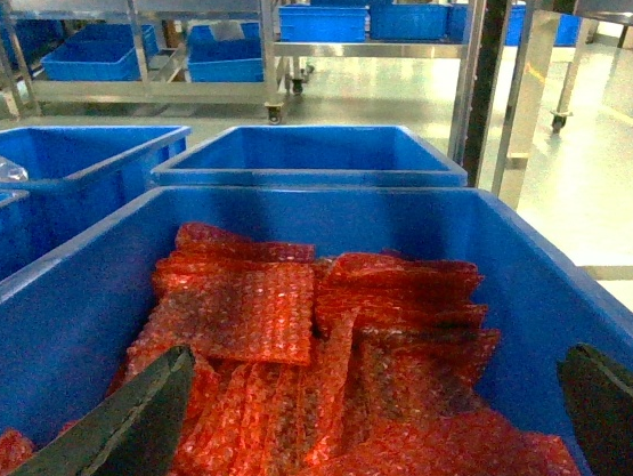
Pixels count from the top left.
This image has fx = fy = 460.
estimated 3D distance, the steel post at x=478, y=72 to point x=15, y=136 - 85.1 centimeters
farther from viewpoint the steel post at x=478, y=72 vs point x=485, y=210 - the steel post at x=478, y=72
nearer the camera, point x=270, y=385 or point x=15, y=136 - point x=270, y=385
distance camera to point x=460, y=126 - 74.4 centimeters
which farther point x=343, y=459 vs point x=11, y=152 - point x=11, y=152
